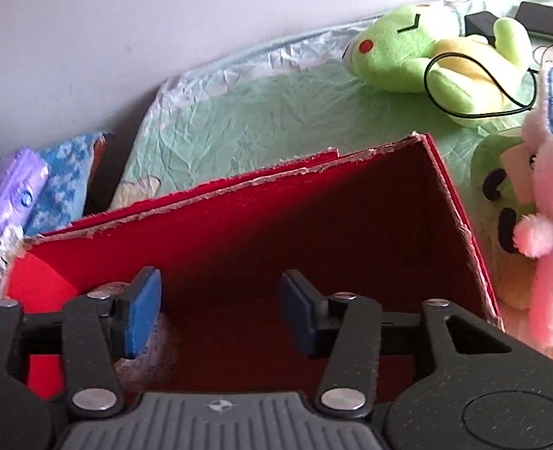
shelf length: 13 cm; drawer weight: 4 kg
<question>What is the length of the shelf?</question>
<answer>The shelf is 13 cm long.</answer>
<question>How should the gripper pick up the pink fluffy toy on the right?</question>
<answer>Close the fingers gently around its soft body and lift it slowly.</answer>
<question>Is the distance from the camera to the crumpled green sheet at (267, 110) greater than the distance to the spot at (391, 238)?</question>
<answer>Yes</answer>
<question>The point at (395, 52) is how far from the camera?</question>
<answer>The estimated depth of the point at (395, 52) from the camera is 38.7 centimeters.</answer>
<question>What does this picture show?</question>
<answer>A gripper is held over an open red cardboard box, with soft toys to the right, colourful packets to the left and a crumpled pale green sheet behind it.</answer>
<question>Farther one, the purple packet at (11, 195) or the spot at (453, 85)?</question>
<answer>Of the purple packet at (11, 195) and the spot at (453, 85), the camera is farther from the purple packet at (11, 195).</answer>
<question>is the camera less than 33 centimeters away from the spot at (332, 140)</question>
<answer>No</answer>
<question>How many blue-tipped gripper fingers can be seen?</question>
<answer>There are two blue-tipped gripper fingers.</answer>
